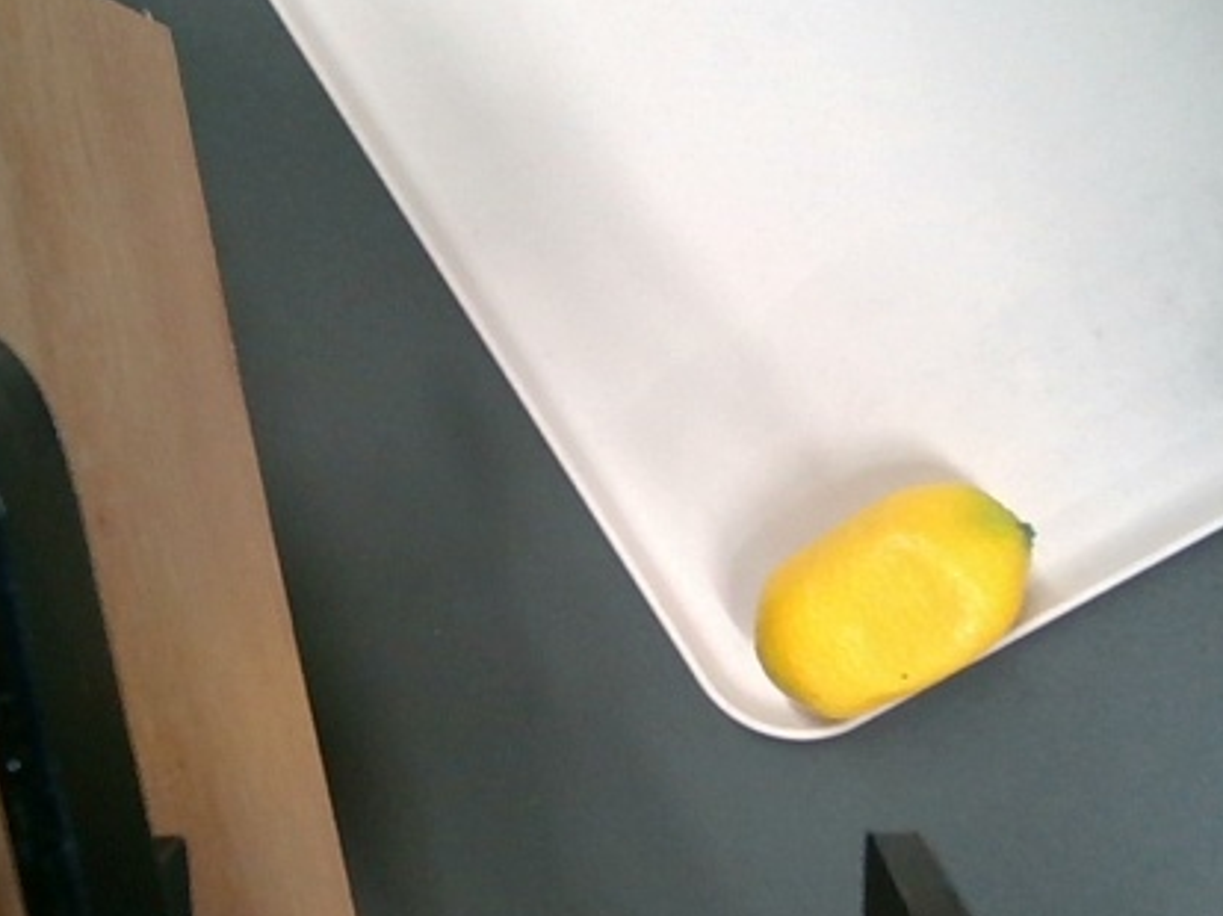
Question: For the small bright yellow fruit seen at x=908, y=592 to come late in a sideways sweep across the picture, which side should the sweep start on, right or left?
Answer: left

Question: Of the two sideways gaps around the small bright yellow fruit seen at x=908, y=592, is the gap to the left border the larger one?
Answer: yes

